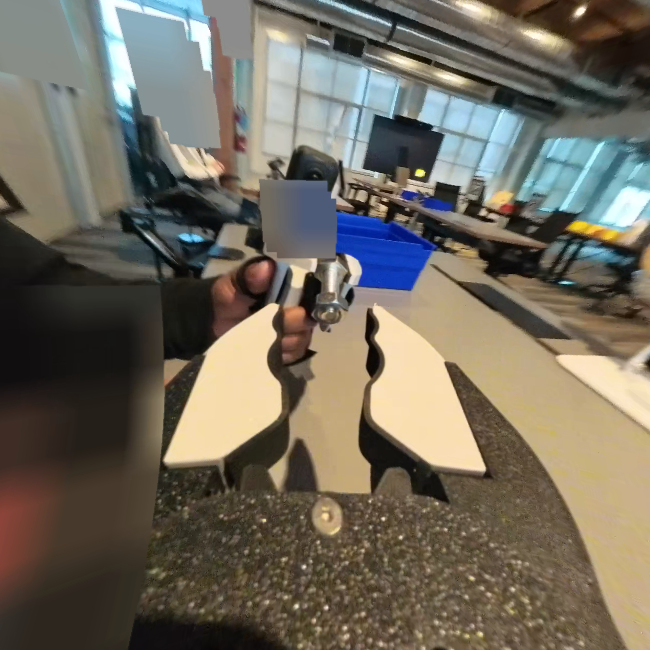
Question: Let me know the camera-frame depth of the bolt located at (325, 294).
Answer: 139 millimetres

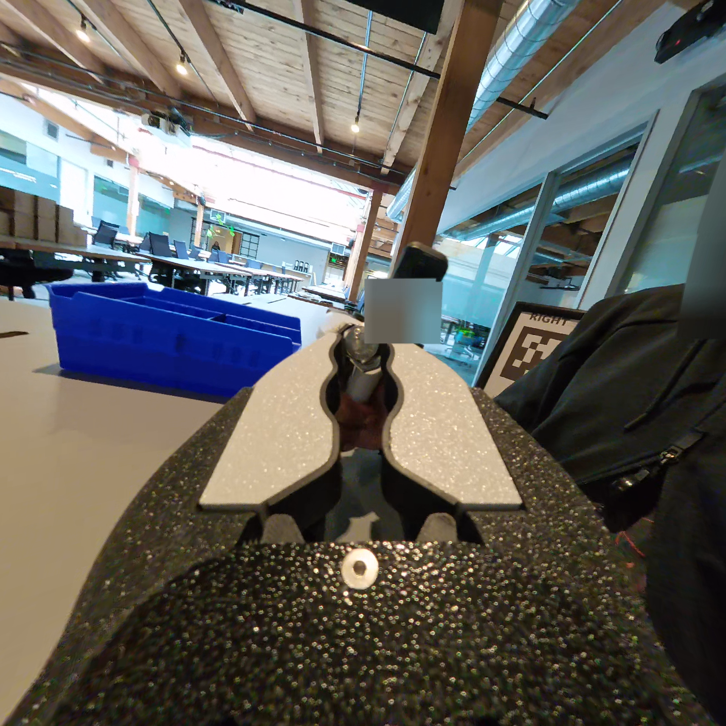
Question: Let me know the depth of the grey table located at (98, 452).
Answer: 260 millimetres

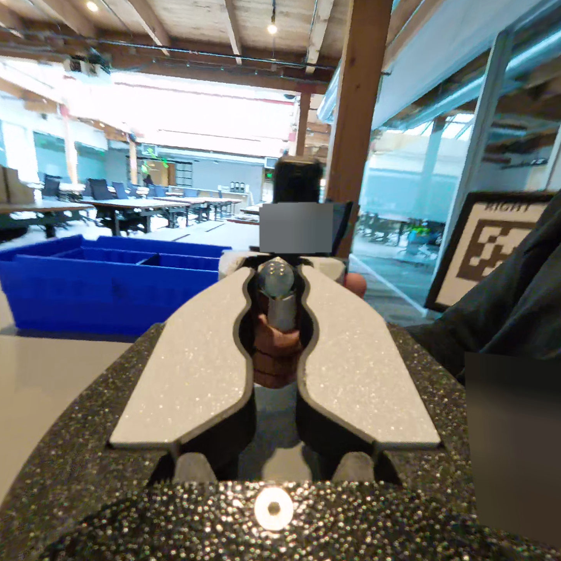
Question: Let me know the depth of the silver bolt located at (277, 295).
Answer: 136 millimetres

